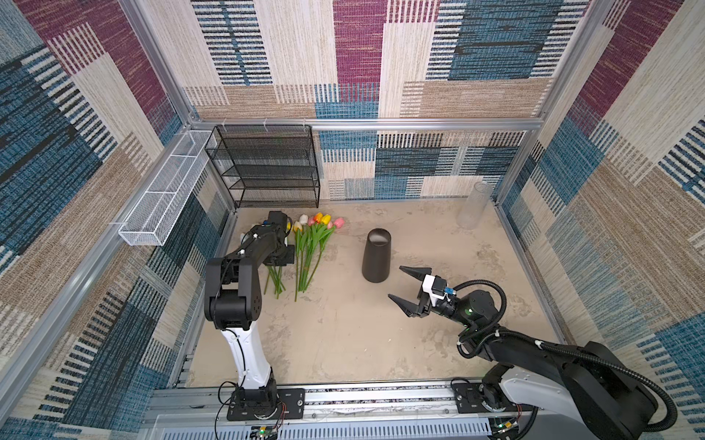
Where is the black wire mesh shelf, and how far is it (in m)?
(261, 170), 1.139 m
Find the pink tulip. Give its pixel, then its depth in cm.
(339, 223), 112.8 cm
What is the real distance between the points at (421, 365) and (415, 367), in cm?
2.2
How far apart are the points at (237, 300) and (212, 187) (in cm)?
75.0
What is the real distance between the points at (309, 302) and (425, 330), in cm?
38.6
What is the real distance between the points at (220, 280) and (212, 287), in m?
0.074
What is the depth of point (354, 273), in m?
0.998
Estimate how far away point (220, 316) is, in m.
0.528
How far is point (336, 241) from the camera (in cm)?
110.3
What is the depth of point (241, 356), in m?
0.584
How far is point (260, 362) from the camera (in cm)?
62.9
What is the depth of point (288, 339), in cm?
86.0
